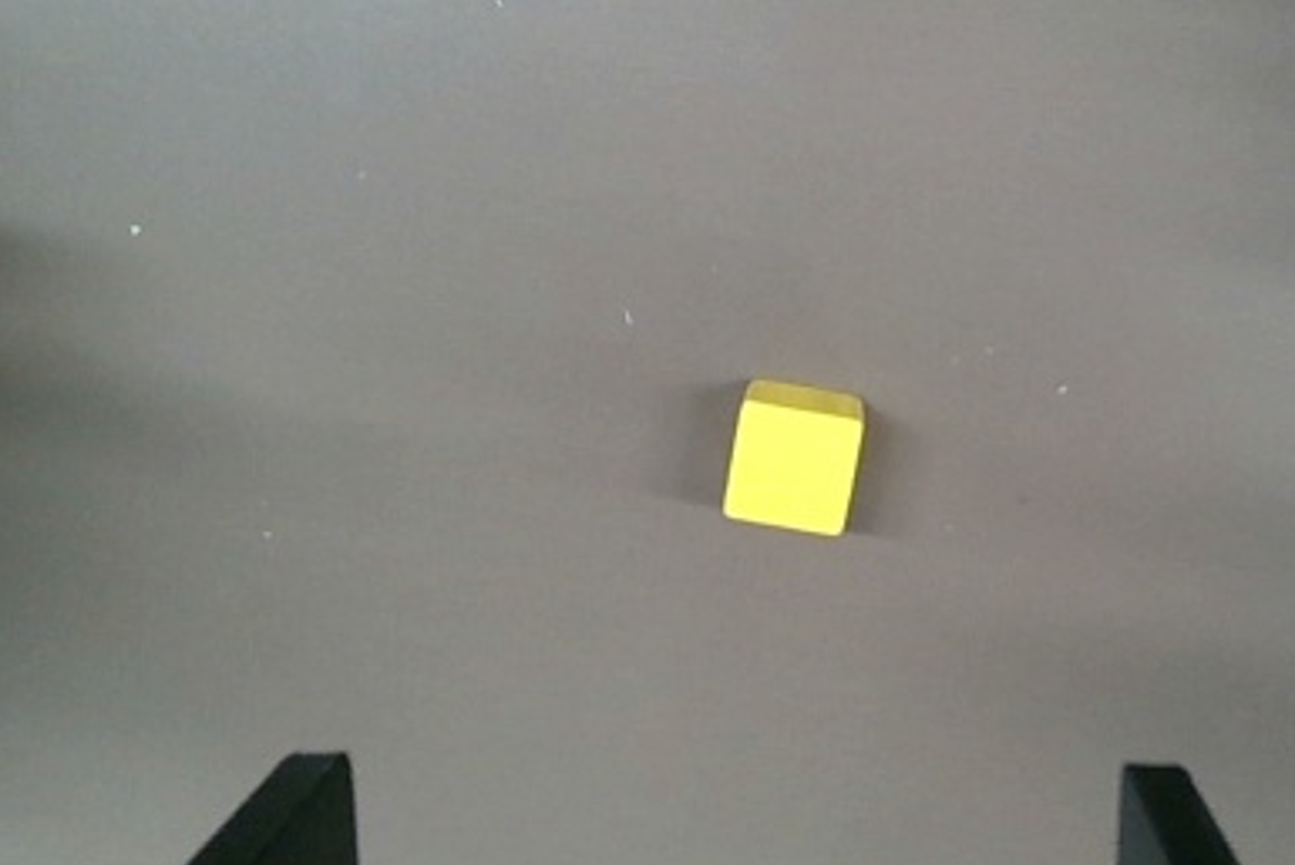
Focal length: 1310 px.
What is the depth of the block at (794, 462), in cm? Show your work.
Actual span ≈ 6.3 cm
Edges: (783, 530), (808, 384)
Span in the image = √((808 − 783)² + (530 − 384)²) = 148 px
Distance = focal length × actual span ÷ span in the image = 1310 × 6.3 ÷ 148 = 55.8 cm
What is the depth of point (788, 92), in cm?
55.5
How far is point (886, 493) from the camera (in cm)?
58.0
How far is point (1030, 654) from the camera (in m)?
0.589
